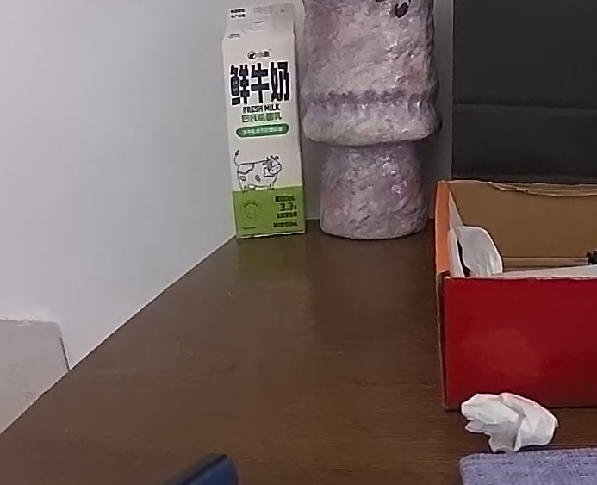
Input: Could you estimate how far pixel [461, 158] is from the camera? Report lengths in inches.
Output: ~22in
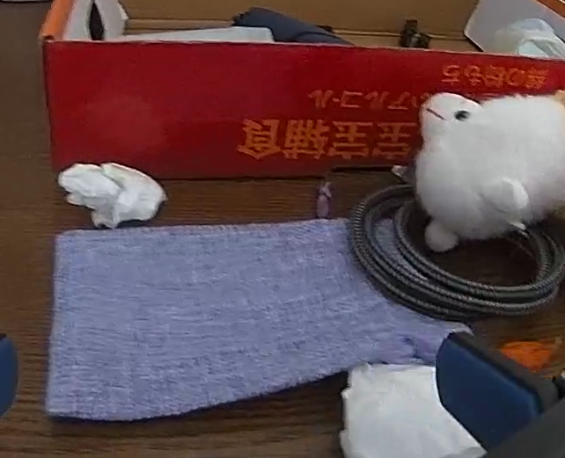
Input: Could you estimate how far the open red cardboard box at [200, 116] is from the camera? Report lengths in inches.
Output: ~11in
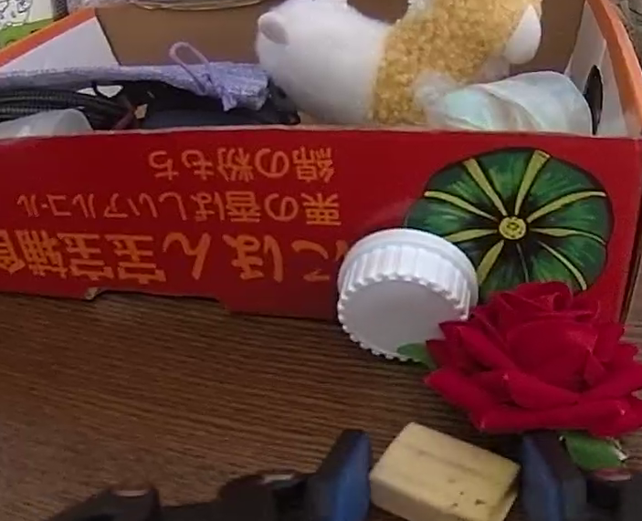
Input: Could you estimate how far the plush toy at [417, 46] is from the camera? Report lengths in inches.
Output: ~11in
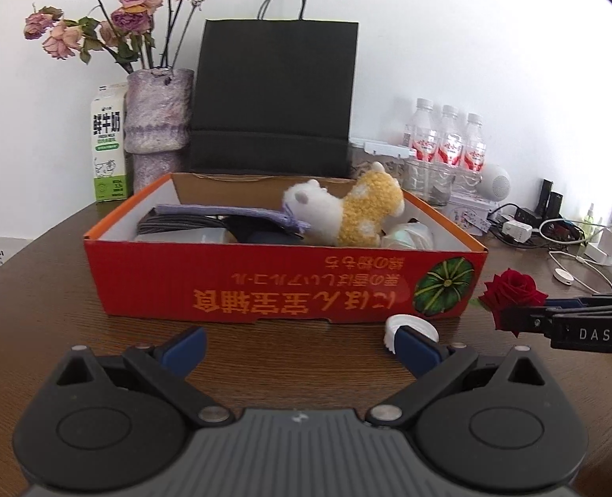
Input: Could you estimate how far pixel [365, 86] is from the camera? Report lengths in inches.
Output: ~20in
